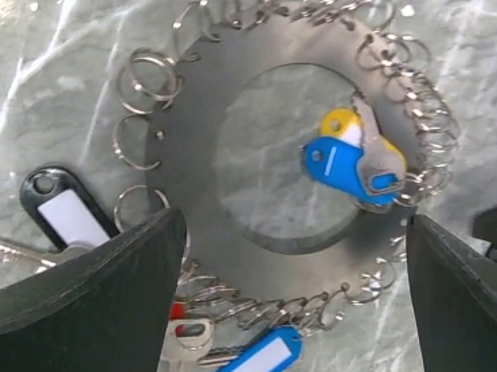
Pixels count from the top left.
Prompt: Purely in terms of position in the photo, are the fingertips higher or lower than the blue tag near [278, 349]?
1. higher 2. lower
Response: 1

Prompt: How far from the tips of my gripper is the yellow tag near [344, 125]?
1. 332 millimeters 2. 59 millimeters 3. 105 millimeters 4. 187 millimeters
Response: 3

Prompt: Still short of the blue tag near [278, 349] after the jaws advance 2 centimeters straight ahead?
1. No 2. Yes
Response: 1

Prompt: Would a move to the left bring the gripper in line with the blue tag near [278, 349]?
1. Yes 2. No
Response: 1

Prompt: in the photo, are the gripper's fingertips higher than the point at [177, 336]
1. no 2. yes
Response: 2

